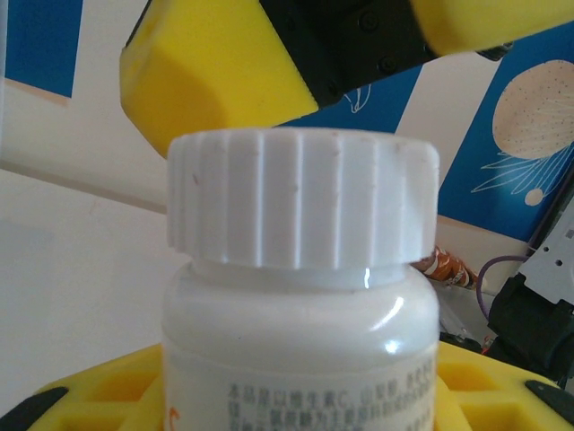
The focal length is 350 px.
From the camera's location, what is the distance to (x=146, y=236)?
0.50m

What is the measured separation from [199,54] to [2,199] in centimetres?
52.4

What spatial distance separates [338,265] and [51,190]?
1.977ft

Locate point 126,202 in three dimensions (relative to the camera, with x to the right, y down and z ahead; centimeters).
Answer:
(-28.9, -2.2, 62.9)

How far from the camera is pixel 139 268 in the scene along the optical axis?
42.5 centimetres

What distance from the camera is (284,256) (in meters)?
0.06

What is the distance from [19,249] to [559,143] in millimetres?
855

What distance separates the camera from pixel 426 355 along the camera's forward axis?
6.2cm

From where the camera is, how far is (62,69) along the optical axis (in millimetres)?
553

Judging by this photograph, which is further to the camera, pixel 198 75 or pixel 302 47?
pixel 302 47

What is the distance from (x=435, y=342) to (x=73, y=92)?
663 millimetres

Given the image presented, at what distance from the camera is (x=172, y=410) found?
6.3 centimetres

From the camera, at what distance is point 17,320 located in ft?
0.99

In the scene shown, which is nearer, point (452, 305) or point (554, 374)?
point (554, 374)

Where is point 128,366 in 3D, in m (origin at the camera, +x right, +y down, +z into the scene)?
(-0.034, 0.033, 0.076)

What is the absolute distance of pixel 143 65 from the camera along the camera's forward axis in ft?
0.26

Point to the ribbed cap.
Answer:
(304,200)

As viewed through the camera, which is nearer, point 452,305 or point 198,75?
point 198,75

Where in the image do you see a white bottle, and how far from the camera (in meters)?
[300,351], 0.054 meters
